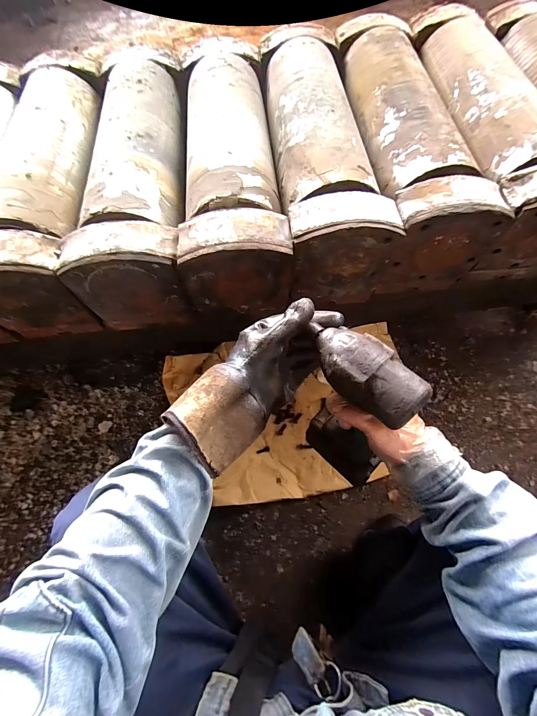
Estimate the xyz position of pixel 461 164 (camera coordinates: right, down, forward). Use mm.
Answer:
(277, -278, 434)

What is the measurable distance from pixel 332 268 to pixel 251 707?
541 millimetres

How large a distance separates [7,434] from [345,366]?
3.063 feet

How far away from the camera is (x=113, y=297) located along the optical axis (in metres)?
0.47

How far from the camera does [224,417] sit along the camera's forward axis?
31.5 centimetres

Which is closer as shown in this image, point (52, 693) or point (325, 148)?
point (52, 693)

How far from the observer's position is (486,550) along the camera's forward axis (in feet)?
0.93

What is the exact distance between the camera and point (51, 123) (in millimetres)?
542

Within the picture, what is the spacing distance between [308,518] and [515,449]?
0.56 metres

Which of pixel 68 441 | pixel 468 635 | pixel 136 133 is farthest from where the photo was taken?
pixel 68 441

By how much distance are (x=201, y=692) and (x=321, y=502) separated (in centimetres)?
45.6

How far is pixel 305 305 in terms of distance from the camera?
1.105ft

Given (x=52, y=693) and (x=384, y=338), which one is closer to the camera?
(x=52, y=693)

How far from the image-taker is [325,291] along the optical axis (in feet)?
1.72

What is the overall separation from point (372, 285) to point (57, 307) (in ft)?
1.72

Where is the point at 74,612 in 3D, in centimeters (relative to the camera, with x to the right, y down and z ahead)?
(-13.5, 17.7, 21.1)

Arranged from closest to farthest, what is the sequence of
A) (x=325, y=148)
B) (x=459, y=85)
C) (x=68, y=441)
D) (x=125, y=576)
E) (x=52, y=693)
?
(x=52, y=693)
(x=125, y=576)
(x=325, y=148)
(x=459, y=85)
(x=68, y=441)

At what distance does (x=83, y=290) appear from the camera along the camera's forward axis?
1.483 ft

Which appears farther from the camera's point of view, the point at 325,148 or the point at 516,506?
the point at 325,148

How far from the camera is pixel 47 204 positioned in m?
0.48

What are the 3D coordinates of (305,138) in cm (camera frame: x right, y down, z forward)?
(5.9, -35.1, 48.5)

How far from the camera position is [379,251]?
1.461 ft

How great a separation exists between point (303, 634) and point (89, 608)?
303mm
